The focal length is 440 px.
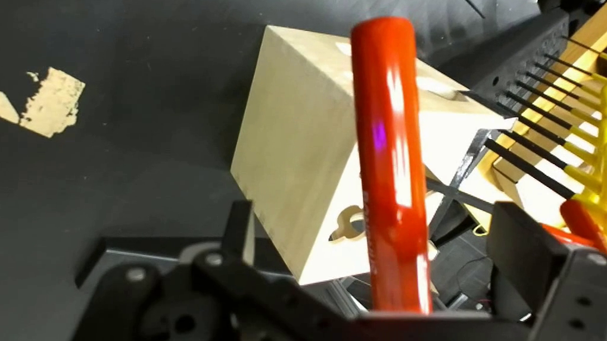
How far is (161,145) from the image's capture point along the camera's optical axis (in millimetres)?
357

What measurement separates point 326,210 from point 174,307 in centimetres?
17.9

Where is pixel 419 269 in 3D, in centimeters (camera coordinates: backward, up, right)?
(-13.4, -3.0, 3.5)

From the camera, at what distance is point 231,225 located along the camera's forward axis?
13.5 centimetres

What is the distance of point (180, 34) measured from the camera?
1.019 ft

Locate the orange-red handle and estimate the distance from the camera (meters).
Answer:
(389, 147), 0.128 meters

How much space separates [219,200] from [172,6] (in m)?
0.19

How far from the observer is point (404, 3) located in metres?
0.39

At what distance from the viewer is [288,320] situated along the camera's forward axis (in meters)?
0.09

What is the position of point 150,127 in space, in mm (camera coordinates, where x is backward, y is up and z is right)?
(-343, 34, -122)

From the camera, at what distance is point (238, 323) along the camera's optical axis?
97mm

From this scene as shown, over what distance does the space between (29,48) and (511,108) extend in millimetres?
466

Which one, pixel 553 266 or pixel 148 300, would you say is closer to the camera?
pixel 148 300

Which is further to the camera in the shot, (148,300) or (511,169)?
(511,169)

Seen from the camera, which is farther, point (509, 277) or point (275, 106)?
point (275, 106)

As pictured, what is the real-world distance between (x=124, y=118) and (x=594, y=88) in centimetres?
52.4

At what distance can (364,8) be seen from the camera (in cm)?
37.3

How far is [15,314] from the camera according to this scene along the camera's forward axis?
15.34 inches
